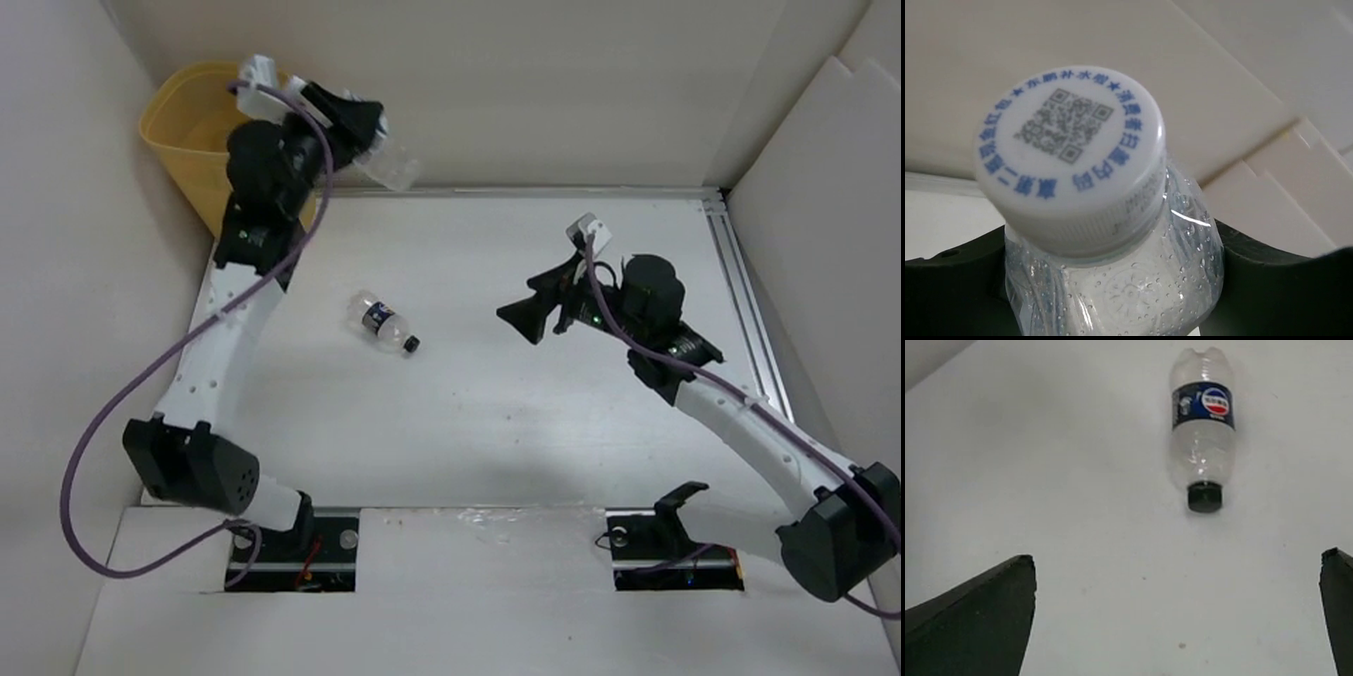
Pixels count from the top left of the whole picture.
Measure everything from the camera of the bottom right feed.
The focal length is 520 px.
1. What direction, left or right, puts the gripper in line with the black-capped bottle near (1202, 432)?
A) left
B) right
B) right
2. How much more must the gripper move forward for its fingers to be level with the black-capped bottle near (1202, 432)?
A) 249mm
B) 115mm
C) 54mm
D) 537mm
A) 249mm
